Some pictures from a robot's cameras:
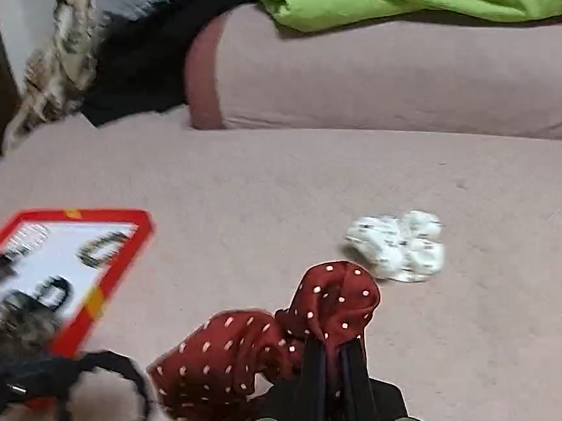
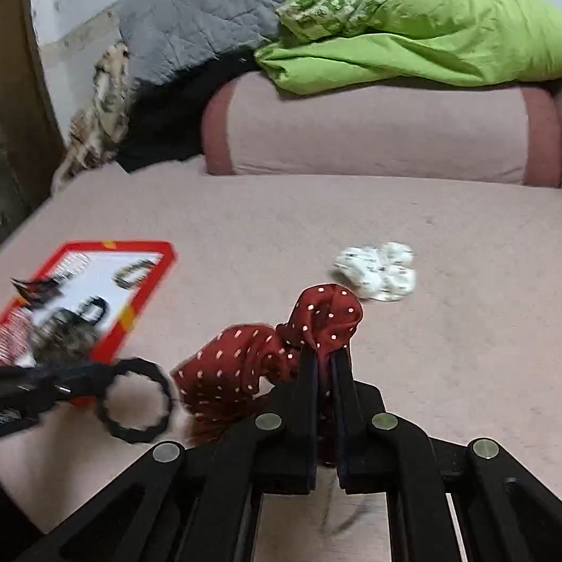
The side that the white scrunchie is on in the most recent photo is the right.
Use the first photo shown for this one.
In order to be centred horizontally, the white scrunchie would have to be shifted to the left.
